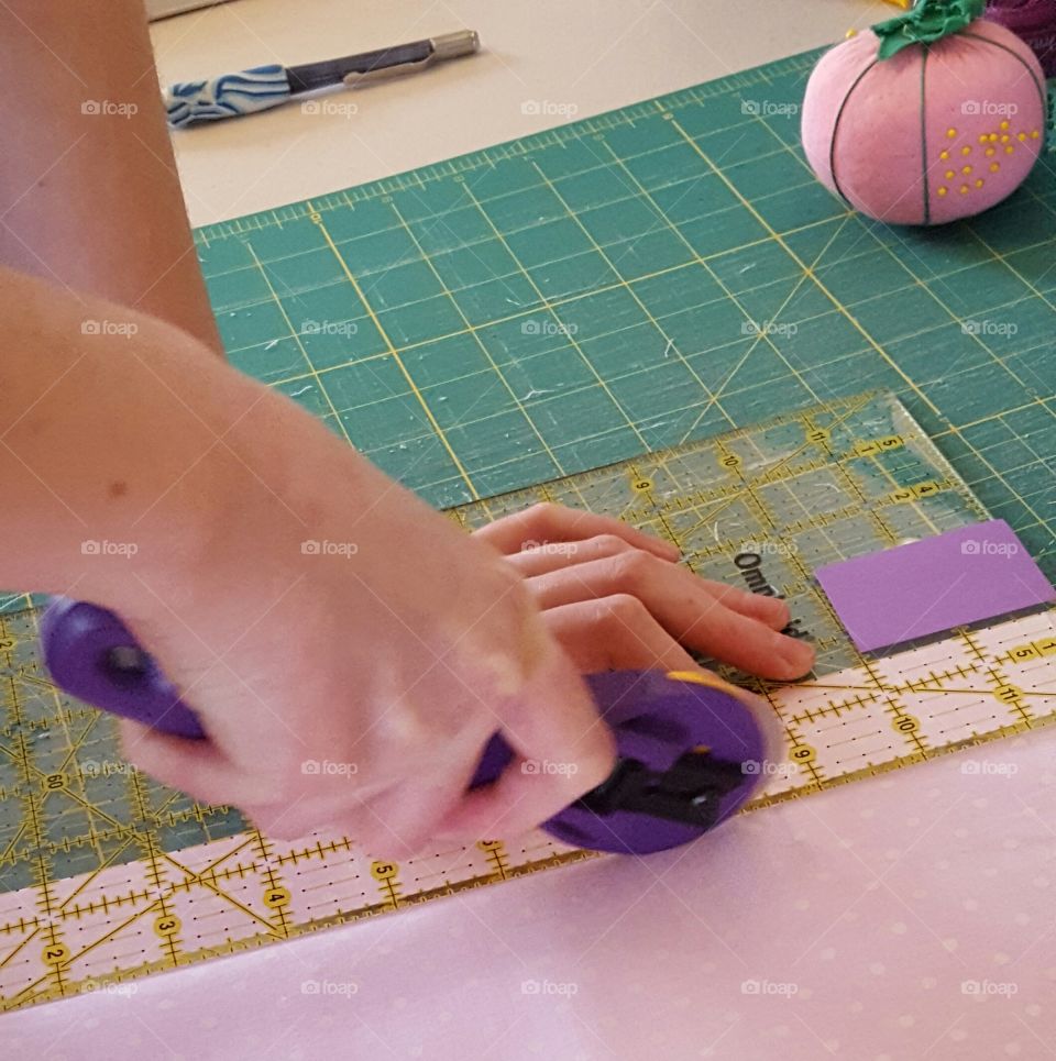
is the purple rotary cutter more distant from the lens than the blue and white striped handle at (227,96) -> no
What depth would a depth sensor at the camera report for pixel (834,766)? Give it in meters. -> 0.522 m
From where this photo was taken, how far away is pixel (17,775)? Give it in meters. -> 0.548 m
What depth does the camera see pixel (921,170) at? Give it in meters. -> 0.643 m
From the blue and white striped handle at (227,96), how far is pixel (769,366)? Give it in meters. -> 0.237 m
Pixel (769,366) — depth? Give it in meters. -> 0.630 m
